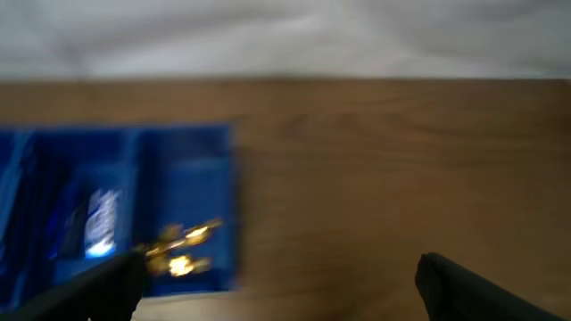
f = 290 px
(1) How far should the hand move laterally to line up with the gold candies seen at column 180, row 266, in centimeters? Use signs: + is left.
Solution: 11.5
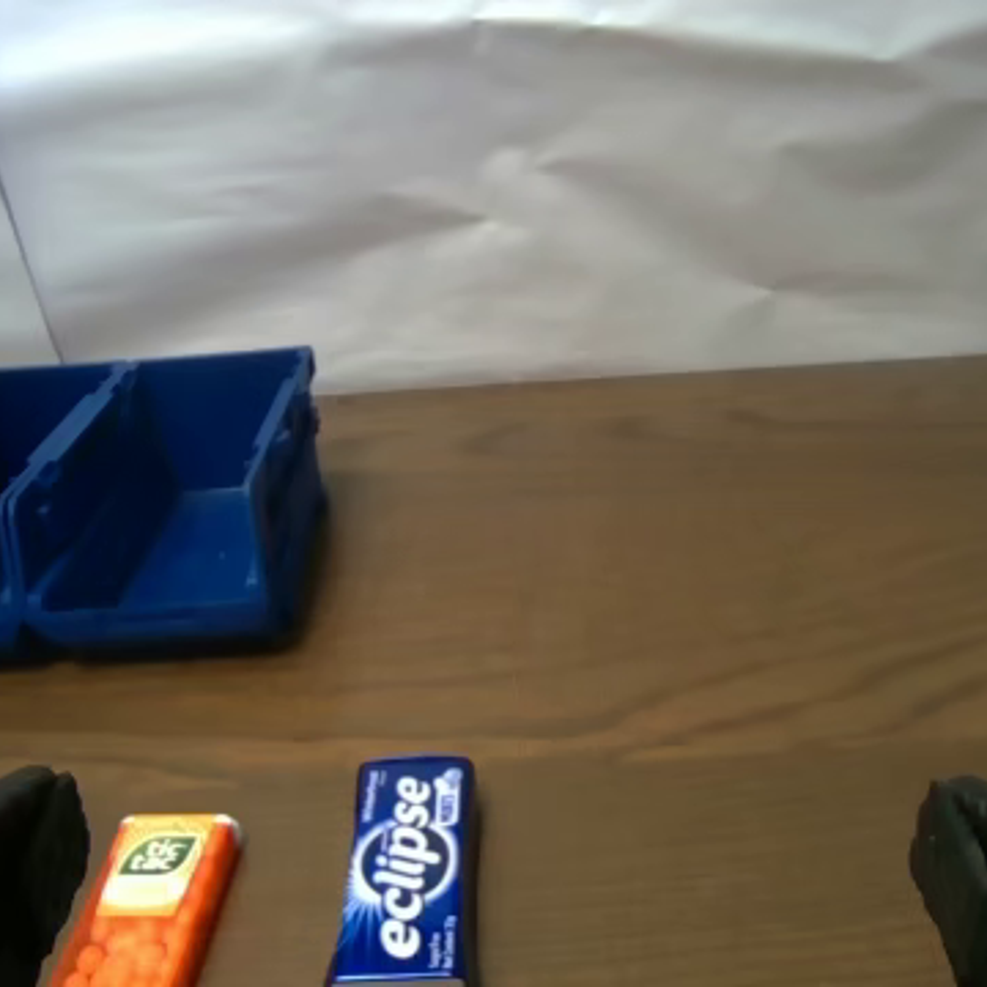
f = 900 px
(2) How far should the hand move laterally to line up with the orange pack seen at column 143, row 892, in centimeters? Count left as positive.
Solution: 10.9
